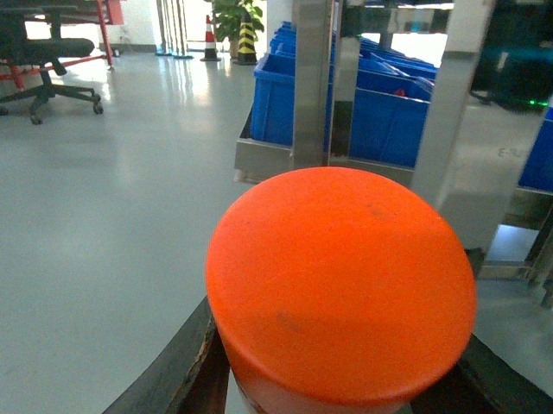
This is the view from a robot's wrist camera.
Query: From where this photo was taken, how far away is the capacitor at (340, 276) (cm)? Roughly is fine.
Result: Somewhere near 6 cm.
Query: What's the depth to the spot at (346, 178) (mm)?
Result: About 70 mm from the camera.
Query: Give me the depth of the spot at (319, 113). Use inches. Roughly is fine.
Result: Roughly 28 in from the viewpoint.
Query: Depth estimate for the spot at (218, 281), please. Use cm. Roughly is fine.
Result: Around 6 cm.
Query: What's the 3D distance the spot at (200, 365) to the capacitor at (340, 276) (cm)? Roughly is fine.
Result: Roughly 3 cm.
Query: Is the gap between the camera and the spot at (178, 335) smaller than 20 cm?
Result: yes
